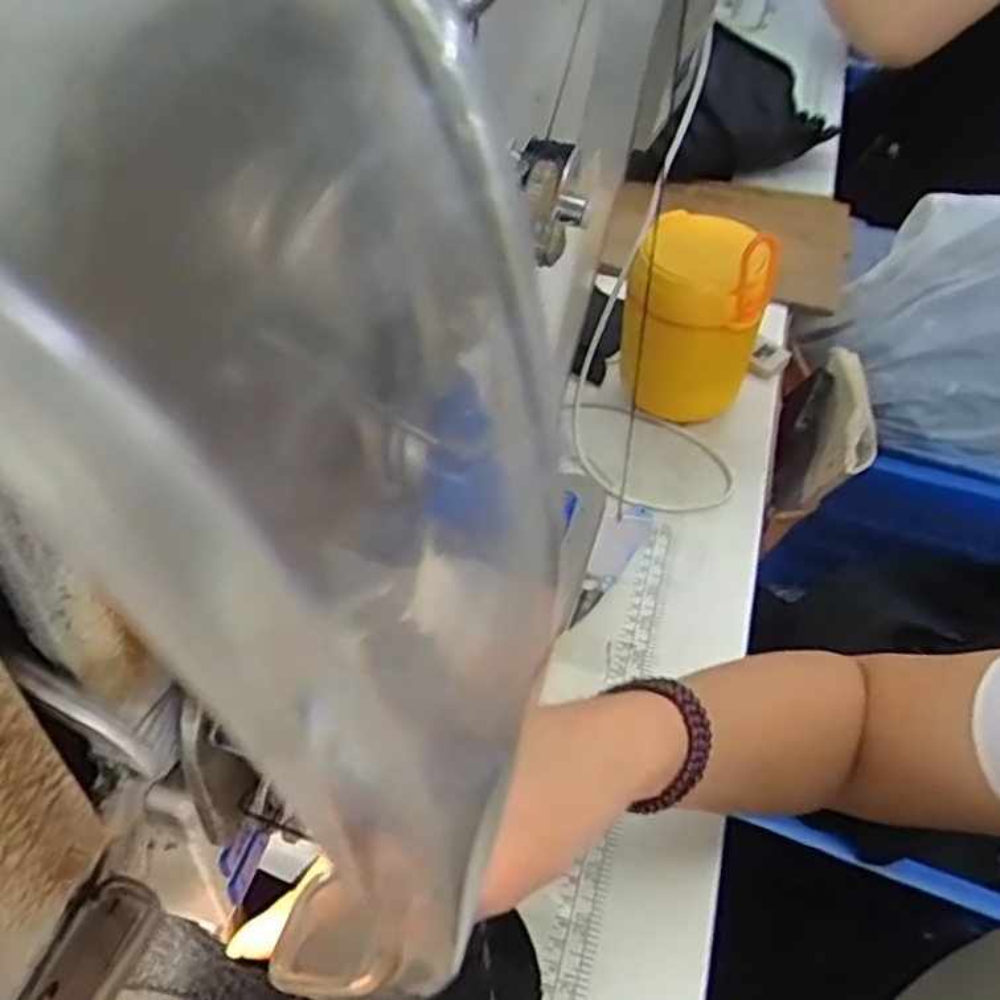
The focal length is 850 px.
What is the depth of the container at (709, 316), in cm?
61.6
